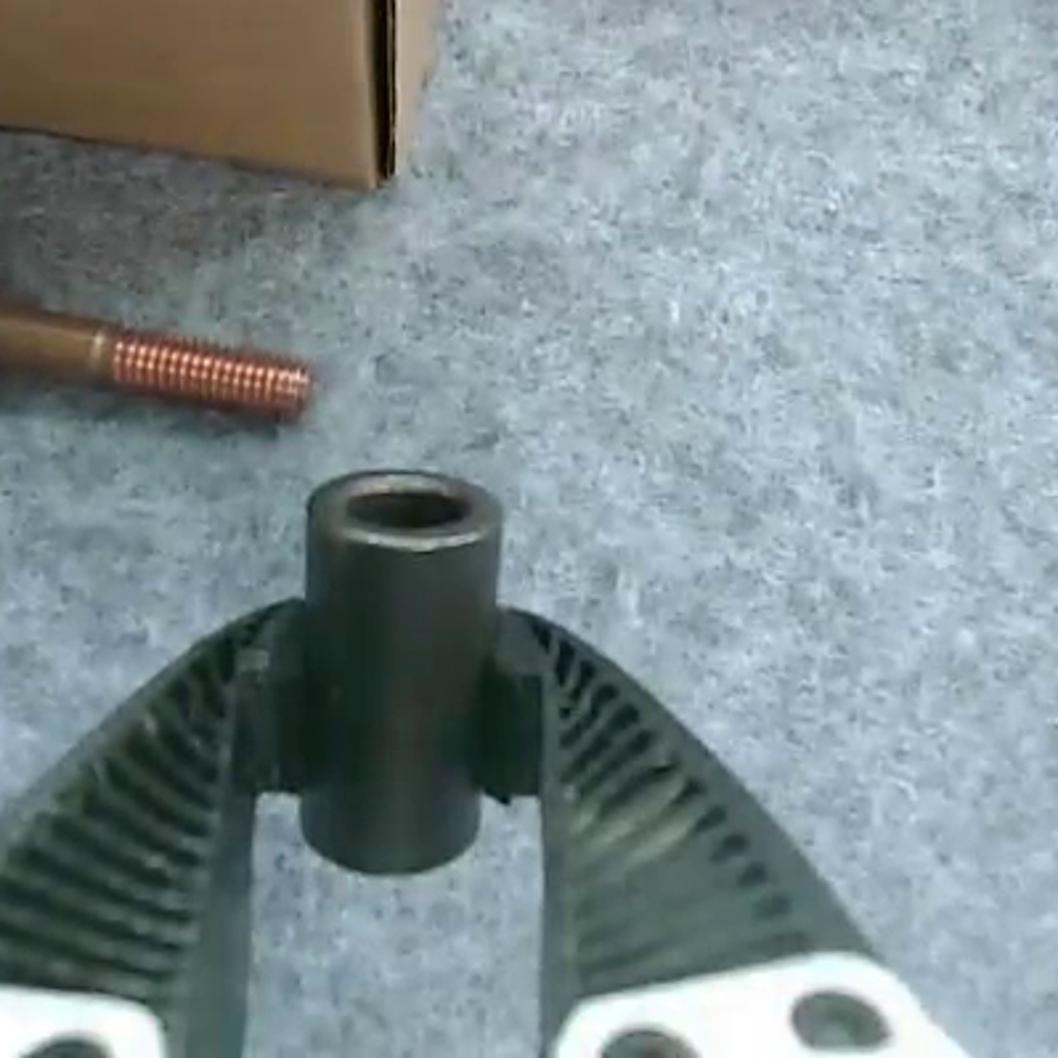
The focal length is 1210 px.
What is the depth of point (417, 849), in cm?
11.6
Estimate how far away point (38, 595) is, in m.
0.158
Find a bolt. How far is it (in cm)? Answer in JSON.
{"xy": [27, 340], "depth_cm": 16.3}
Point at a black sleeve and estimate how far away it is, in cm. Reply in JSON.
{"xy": [396, 661], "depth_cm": 11.0}
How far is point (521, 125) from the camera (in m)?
0.192
